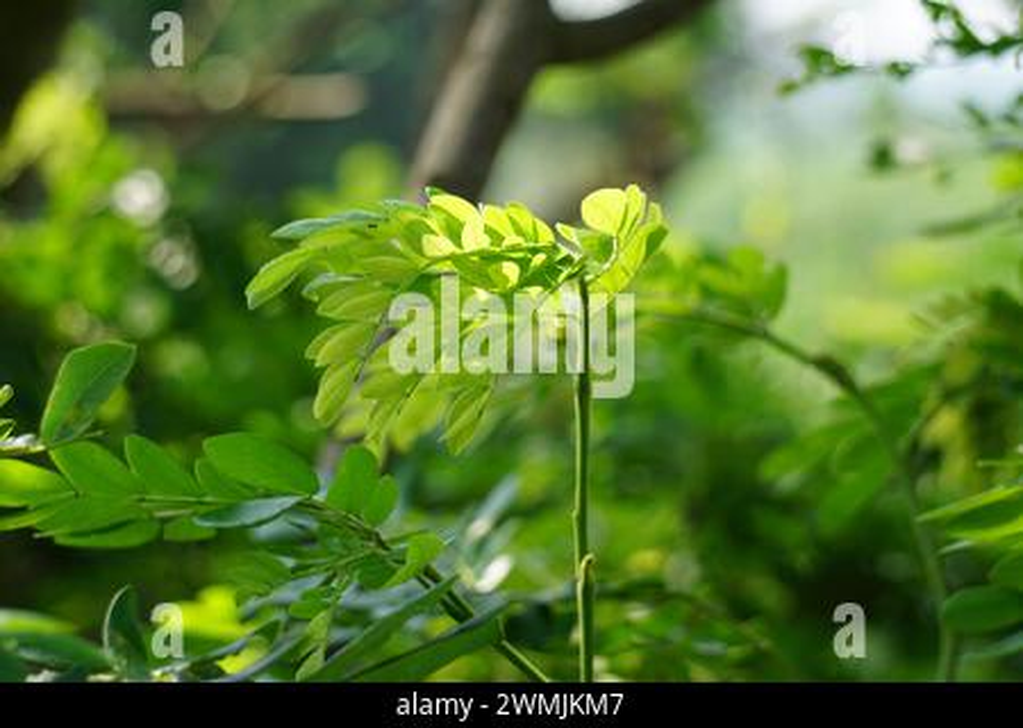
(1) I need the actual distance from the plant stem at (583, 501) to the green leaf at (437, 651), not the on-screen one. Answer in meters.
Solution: roughly 0.070 m
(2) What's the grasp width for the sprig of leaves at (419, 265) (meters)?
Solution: roughly 0.074 m
